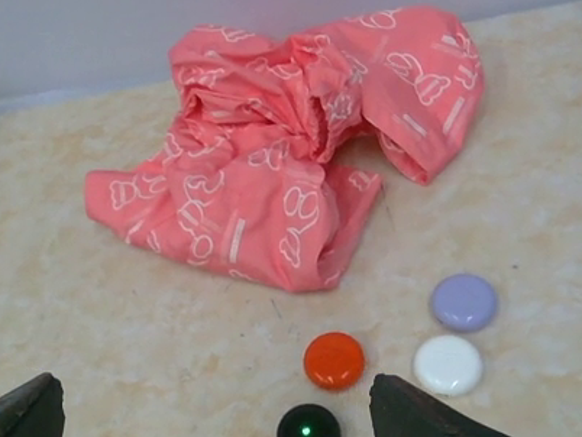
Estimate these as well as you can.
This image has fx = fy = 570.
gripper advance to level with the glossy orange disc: 17.7cm
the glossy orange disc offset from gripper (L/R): right: 8.2cm
